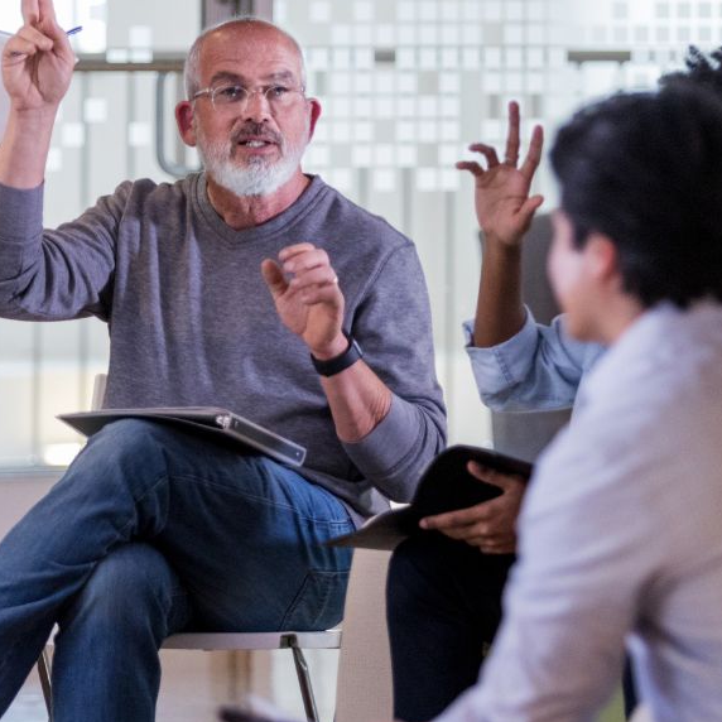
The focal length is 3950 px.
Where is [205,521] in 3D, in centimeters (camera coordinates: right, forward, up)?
(-21, 532, -22)

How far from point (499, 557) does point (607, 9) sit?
602cm

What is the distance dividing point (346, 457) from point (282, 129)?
627 mm

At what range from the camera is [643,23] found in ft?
35.0

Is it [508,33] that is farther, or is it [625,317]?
[508,33]

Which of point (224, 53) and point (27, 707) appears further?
point (27, 707)

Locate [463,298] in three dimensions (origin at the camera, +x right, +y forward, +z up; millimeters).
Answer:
(279, 10720, 170)

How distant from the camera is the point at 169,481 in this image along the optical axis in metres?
5.30

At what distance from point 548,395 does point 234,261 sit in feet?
2.15

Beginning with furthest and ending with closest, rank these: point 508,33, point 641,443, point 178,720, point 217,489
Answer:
point 508,33, point 178,720, point 217,489, point 641,443

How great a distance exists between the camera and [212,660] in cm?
1022

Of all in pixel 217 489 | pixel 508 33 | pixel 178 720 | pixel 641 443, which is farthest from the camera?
pixel 508 33

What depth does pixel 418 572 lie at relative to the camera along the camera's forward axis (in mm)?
4769

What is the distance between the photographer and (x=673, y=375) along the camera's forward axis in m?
2.95

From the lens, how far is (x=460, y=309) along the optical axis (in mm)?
10696

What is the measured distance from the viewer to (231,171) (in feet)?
20.0

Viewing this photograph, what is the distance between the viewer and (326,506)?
557cm

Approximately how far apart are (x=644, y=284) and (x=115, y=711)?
2107 millimetres

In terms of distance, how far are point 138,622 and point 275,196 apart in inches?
44.9

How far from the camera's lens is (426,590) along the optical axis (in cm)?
475

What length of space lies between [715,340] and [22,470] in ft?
25.0

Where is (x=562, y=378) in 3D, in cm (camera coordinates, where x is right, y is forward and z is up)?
(28, 557, -2)

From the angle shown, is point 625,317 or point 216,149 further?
point 216,149
